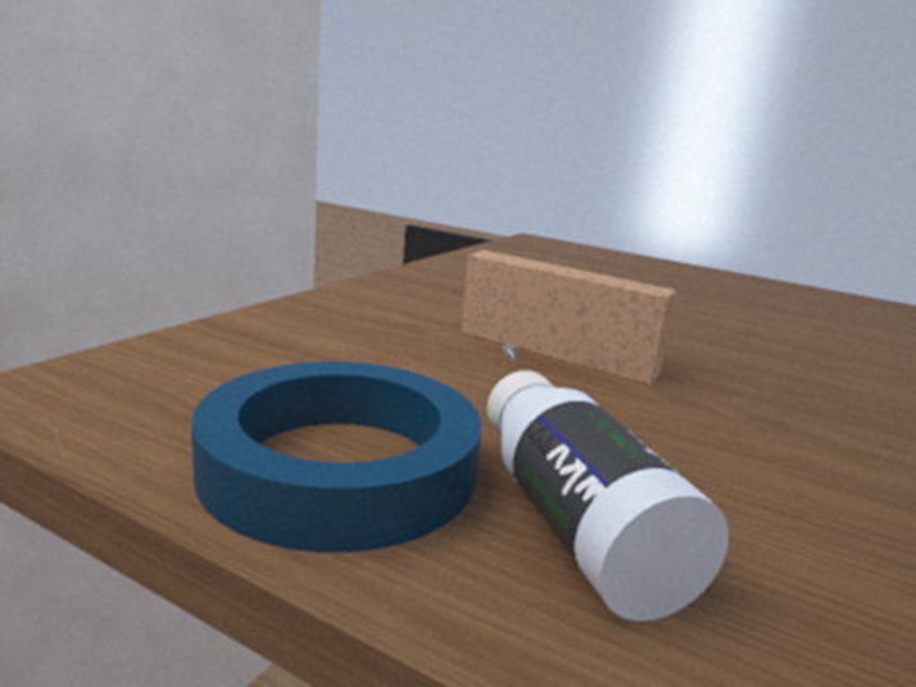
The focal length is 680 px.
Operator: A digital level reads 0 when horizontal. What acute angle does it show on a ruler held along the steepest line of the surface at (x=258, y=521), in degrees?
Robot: 90 deg
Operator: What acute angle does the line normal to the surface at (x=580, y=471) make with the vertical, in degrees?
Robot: 47 deg
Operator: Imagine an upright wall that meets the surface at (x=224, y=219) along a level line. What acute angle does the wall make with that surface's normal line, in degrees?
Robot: 90 deg
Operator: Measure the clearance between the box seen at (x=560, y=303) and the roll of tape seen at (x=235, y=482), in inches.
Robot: 5.0 in
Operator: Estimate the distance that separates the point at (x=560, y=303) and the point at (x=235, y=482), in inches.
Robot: 9.2 in
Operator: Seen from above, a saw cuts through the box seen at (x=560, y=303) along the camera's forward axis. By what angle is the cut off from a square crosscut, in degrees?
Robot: 31 deg
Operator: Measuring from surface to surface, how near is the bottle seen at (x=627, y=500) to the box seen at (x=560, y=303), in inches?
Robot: 4.2 in
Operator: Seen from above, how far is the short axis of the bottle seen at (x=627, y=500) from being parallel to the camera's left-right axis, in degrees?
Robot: 20 deg
